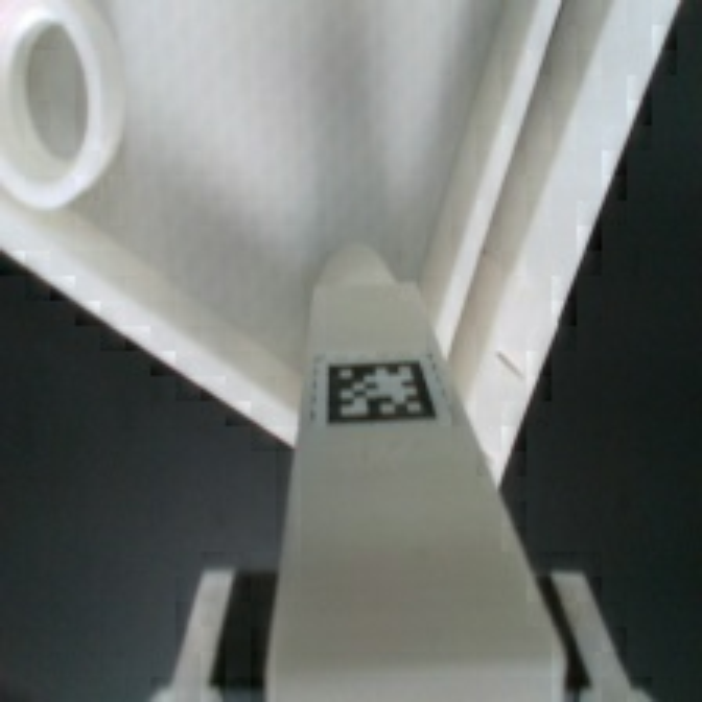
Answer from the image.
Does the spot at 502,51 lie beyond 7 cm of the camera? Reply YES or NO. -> YES
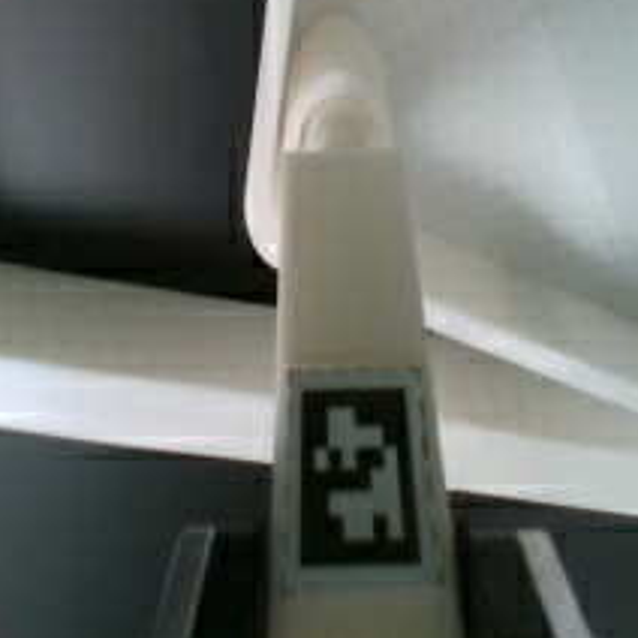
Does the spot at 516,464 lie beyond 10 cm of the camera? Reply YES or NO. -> YES
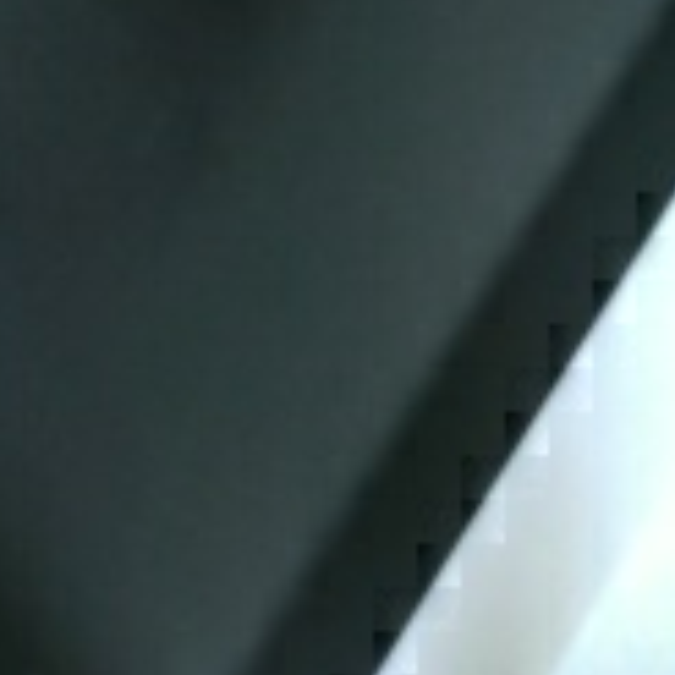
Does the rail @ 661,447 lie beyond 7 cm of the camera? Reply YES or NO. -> YES
